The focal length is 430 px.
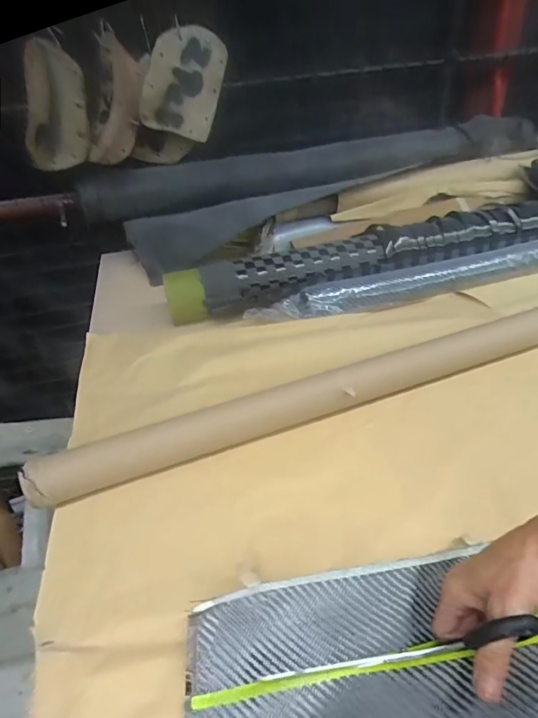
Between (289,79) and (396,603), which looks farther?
(289,79)

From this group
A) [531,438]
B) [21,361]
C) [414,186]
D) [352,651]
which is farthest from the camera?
[21,361]

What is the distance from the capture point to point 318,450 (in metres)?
0.564

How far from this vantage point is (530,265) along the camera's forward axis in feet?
2.888

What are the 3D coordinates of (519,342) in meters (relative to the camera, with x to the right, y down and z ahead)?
(0.402, -0.026, 0.685)

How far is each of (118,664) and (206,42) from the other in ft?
3.263

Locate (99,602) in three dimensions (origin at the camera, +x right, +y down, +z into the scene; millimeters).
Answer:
(-168, 242, 424)

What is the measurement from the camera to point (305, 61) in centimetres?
91.0

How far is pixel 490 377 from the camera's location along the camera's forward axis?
645 mm

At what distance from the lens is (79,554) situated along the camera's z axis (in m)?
0.462

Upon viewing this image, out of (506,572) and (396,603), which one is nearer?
(506,572)

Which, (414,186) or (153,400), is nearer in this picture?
(153,400)

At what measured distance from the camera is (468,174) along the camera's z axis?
1008 mm

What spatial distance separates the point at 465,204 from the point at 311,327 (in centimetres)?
53.9

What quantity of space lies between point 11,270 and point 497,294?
1137mm

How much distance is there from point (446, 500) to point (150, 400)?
17.13 inches

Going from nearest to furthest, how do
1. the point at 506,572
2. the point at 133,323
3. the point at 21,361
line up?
the point at 506,572 < the point at 133,323 < the point at 21,361

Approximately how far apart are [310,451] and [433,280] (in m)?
0.471

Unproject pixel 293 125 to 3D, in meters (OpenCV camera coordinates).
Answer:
(0.066, -0.635, 1.156)

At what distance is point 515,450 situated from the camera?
0.574 m

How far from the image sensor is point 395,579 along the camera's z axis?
399 millimetres

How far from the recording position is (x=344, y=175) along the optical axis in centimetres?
105.5

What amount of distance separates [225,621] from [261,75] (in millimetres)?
1109
